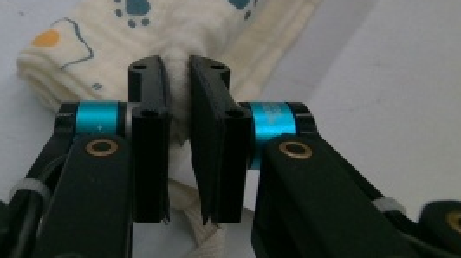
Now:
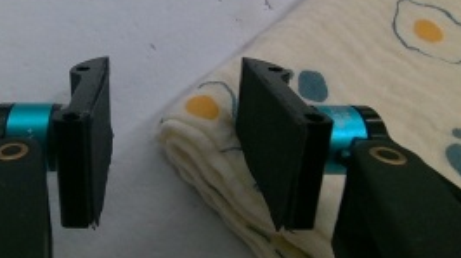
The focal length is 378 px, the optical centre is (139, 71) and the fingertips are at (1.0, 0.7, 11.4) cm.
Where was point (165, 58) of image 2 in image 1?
[32, 20]
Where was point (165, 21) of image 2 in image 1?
out of view
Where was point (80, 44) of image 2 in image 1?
out of view
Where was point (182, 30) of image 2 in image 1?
out of view
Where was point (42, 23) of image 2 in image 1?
out of view
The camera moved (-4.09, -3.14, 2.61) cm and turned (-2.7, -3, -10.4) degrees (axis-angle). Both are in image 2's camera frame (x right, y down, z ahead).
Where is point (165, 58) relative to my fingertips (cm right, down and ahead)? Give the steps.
In image 1: (32, 20)
Lens distortion: small
With the camera's turn undone = (32, 20) rotated by (2.7, 3, 10.4) degrees = (65, -14)
Disparity in x = 65 − 165 = -100 px
Pixels from centre = 65 − 139 = -74 px
Depth = (focal length × move right − pixels from centre × move ahead) / disparity = (378 × (-4.09) − (-74) × 2.61) / (-100) = (-1546.02 − (-193.14)) / (-100) = -1352.88 / (-100) = 13.5 cm
Right of the camera = (x − centre x) × depth / focal length = (165 − 139) × 13.5 / 378 = 0.9 cm
Down from the camera = (y − centre y) × depth / focal length = (58 − 71) × 13.5 / 378 = -0.5 cm
From the fingertips = (right, down, depth) − fingertips = (0.9, -0.5, 13.5) − (1.0, 0.7, 11.4) = (-0.1, -1.2, 2.1) cm
Between the fingers? no
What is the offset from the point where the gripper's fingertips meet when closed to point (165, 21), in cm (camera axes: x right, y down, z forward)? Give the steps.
In image 1: out of view, so can't triangulate
Depth ≈ 14.3 cm
Right of the camera = (x − centre x) × depth / focal length = (165 − 139) × 14.3 / 378 = 1.0 cm
Down from the camera = (y − centre y) × depth / focal length = (21 − 71) × 14.3 / 378 = -1.9 cm
From the fingertips = (right, down, depth) − fingertips = (1.0, -1.9, 14.3) − (1.0, 0.7, 11.4) = (0.0, -2.6, 2.9) cm
Between the fingers? no
